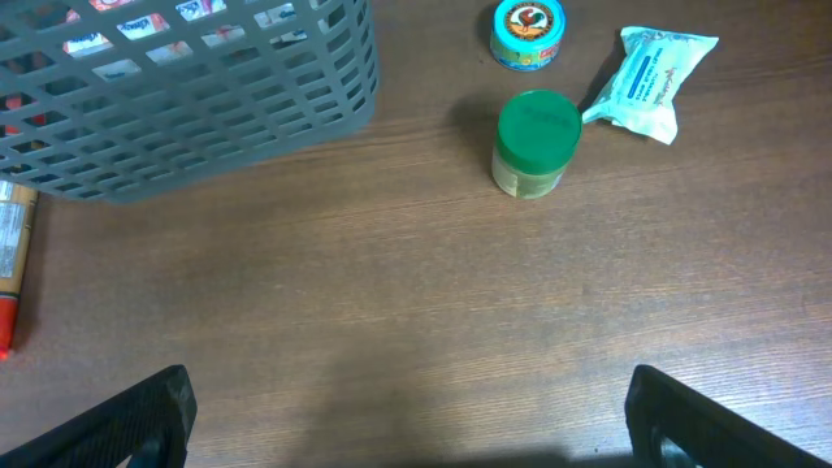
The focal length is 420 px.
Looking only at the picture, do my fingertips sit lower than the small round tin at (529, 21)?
Yes.
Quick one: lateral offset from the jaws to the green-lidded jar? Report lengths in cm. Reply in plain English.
Around 9.9 cm right.
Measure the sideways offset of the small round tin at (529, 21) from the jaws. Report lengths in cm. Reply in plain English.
From here, 11.7 cm right.
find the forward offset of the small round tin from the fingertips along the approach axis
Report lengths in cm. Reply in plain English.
The small round tin is 40.7 cm ahead.
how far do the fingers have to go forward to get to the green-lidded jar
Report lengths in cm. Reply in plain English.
I'd say 26.9 cm.
